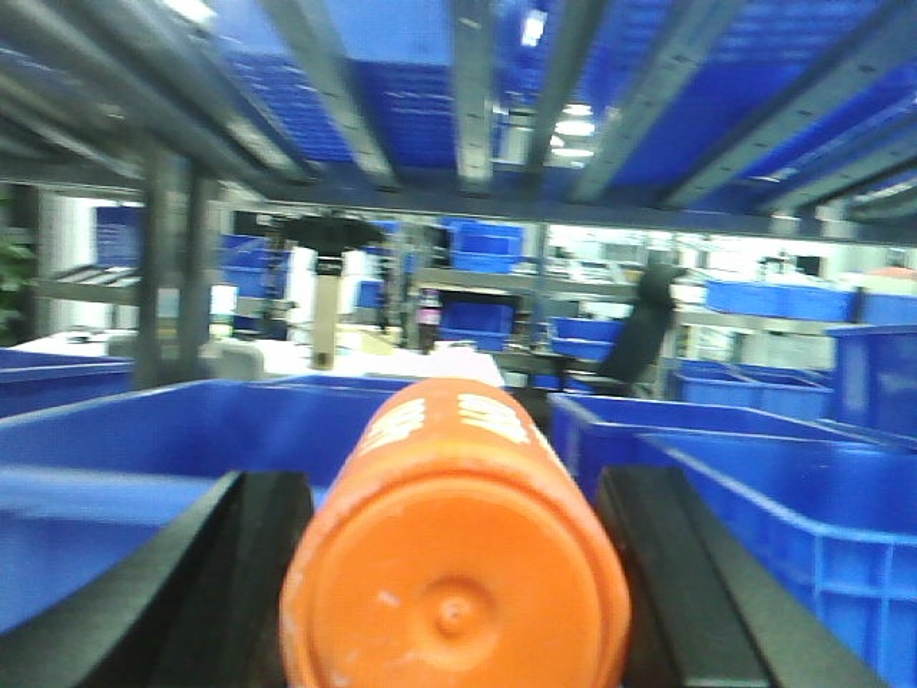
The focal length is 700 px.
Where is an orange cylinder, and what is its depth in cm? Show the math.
Location: (456, 565)
Edge pixels: (305, 533), (603, 533)
Size in pixels = 603 − 305 = 298 px
Actual size ≈ 3.9 cm
Distance from the camera = focal length × actual size ÷ size in pixels = 700 × 3.9 ÷ 298 = 9.2 cm
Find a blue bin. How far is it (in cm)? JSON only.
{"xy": [823, 509], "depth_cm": 74.6}
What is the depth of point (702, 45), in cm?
56.3
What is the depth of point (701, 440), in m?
0.759
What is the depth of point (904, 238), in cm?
116.2
